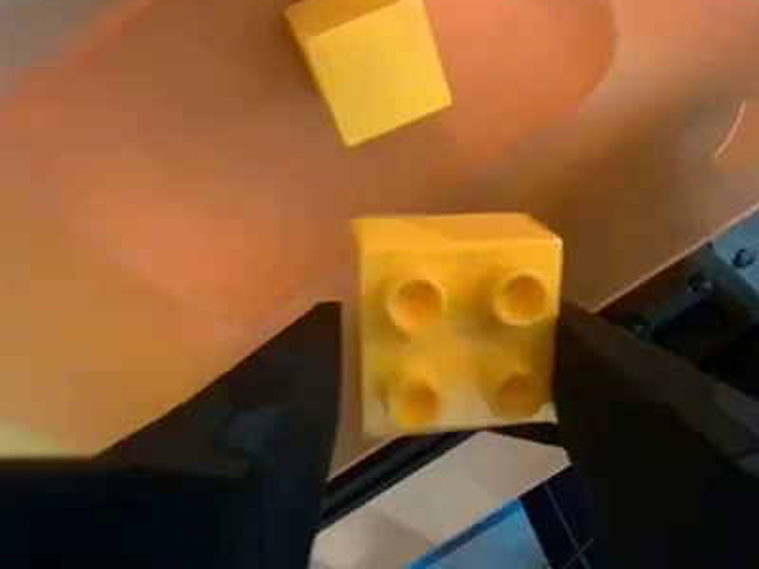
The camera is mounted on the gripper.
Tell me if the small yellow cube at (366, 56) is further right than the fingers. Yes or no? no
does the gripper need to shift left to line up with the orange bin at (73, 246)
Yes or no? yes
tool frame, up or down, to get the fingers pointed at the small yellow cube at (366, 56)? up
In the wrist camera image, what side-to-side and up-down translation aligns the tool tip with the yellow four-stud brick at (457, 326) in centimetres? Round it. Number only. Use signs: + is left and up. [0, 1]
